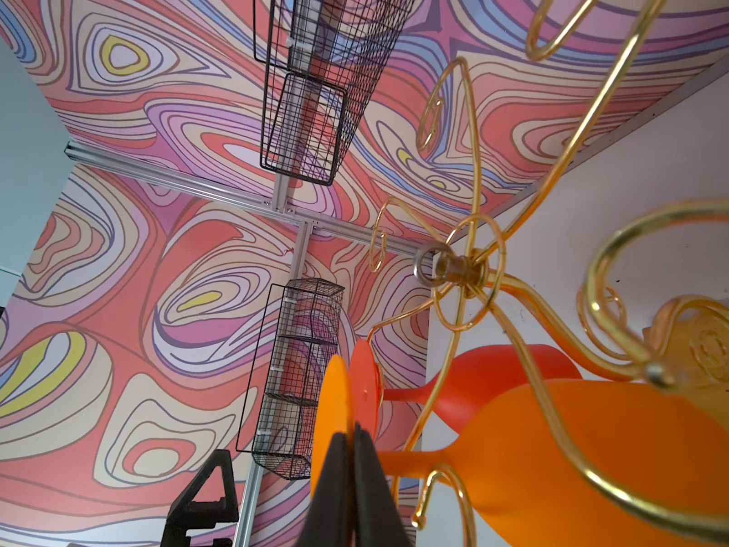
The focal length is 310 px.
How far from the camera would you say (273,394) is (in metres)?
0.680

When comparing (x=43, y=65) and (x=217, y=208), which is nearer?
(x=43, y=65)

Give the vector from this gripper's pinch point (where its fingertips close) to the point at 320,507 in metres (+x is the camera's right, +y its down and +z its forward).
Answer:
(-0.005, -0.004, -0.030)

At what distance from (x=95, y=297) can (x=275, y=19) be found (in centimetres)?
65.1

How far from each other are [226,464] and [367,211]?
61.7cm

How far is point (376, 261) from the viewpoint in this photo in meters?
0.890

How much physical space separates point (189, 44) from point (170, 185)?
38.5 centimetres

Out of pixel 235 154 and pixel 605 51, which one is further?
pixel 235 154

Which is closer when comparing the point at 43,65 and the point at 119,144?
the point at 43,65

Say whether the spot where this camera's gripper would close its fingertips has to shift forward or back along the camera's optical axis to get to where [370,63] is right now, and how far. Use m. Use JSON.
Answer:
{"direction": "forward", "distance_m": 0.334}

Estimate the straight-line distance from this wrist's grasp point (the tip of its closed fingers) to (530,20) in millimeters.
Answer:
478

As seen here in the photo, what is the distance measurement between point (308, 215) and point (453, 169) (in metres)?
0.398

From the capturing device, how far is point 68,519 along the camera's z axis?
55.1 cm

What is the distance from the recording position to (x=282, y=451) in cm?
67.4

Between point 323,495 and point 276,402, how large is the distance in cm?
69.2

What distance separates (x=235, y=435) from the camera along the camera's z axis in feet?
2.205

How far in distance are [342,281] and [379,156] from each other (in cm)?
34.2

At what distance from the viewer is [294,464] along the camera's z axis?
0.667 m

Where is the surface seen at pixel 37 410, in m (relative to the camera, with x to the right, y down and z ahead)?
(-0.651, 0.254, 0.573)

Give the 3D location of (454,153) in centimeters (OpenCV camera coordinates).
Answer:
(16.6, -20.8, 58.2)

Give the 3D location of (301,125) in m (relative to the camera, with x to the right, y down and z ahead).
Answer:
(-0.116, -0.251, 0.551)

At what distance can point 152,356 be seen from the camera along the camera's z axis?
65.8 centimetres

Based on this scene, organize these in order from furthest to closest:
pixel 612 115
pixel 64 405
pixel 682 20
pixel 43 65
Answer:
pixel 64 405 > pixel 43 65 > pixel 612 115 > pixel 682 20

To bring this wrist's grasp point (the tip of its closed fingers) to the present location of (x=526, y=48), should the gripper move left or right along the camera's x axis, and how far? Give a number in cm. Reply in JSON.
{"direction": "right", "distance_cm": 20.5}

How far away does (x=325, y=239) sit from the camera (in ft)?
2.819

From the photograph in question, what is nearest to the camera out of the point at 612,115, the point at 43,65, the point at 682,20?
the point at 682,20

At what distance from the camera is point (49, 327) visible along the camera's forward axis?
0.611 m
